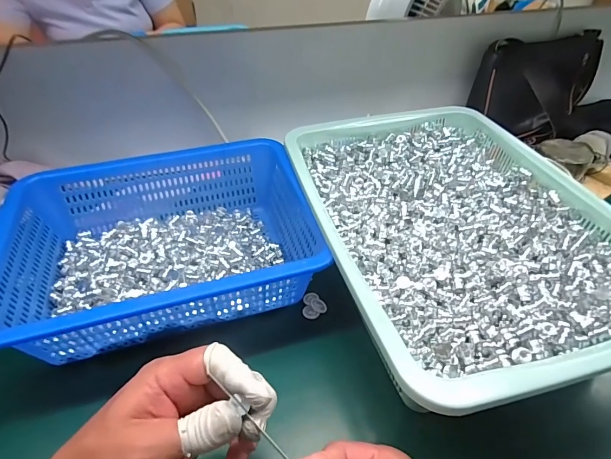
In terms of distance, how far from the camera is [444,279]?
39.5 cm

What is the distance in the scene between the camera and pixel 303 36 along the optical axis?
0.67 metres

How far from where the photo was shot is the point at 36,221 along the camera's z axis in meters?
0.47

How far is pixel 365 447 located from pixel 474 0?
1.62m

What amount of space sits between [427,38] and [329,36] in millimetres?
185

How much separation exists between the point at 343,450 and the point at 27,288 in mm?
371

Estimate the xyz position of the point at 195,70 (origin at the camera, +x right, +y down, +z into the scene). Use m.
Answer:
(-0.170, -0.246, 0.589)

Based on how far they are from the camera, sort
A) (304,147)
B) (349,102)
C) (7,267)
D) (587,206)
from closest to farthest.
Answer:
(7,267)
(587,206)
(304,147)
(349,102)

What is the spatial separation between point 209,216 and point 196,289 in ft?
0.70

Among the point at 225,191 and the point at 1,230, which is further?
the point at 225,191

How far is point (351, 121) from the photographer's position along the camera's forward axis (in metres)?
0.62

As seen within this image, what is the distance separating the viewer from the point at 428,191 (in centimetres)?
50.4

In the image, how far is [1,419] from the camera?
42.6cm

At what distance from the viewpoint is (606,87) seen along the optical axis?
2.752ft

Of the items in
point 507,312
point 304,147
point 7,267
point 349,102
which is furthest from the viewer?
point 349,102

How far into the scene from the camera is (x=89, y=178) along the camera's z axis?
509 millimetres

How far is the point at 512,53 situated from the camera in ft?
2.08

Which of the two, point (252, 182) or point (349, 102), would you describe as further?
point (349, 102)

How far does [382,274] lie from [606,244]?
25.5 centimetres

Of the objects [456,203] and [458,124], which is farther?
[458,124]

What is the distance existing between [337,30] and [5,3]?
0.88 metres

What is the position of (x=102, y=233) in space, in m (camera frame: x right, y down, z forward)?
(-0.288, 0.005, 0.542)

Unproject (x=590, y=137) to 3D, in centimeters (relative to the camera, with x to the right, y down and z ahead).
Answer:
(49.4, -15.9, 65.7)
